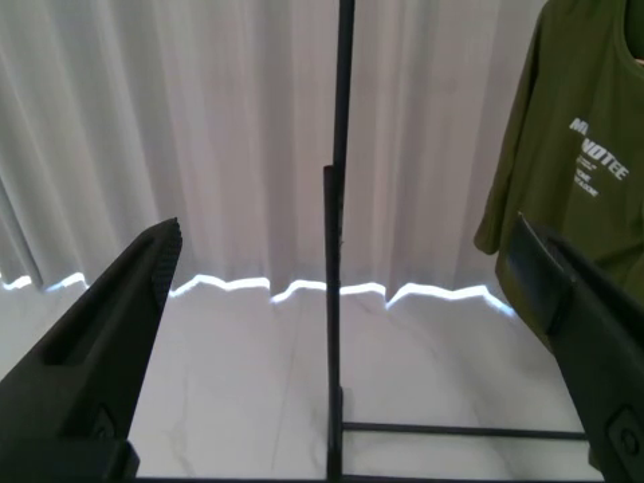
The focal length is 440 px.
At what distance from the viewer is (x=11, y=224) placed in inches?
58.53

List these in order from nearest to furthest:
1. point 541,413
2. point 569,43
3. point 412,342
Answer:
point 569,43, point 541,413, point 412,342

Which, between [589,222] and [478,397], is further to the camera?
[478,397]

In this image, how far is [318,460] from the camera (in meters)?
1.06

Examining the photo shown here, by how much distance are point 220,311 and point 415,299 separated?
69.4 cm

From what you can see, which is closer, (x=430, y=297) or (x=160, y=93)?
(x=160, y=93)

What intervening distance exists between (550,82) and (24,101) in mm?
1387

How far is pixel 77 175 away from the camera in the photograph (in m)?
1.41

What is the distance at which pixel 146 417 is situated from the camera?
1160 mm

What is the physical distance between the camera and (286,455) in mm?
1075

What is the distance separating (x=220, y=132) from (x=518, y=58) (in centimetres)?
88.8

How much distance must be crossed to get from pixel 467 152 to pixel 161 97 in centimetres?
95.2

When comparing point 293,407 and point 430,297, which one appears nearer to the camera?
point 293,407

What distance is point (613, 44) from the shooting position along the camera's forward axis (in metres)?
0.60

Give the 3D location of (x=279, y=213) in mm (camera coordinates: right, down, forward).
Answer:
(-148, -95, 1518)

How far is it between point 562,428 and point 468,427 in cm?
23.8

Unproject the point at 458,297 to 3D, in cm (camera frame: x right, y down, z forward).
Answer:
(49.1, 20.2, 158.5)

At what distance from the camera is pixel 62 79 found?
123.8 cm

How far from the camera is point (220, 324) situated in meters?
1.47

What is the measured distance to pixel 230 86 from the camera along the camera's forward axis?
1289 mm

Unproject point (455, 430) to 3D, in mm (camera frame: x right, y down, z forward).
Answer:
(344, 487, 1125)

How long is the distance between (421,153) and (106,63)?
97.6cm

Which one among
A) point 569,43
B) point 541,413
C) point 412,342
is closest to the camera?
point 569,43
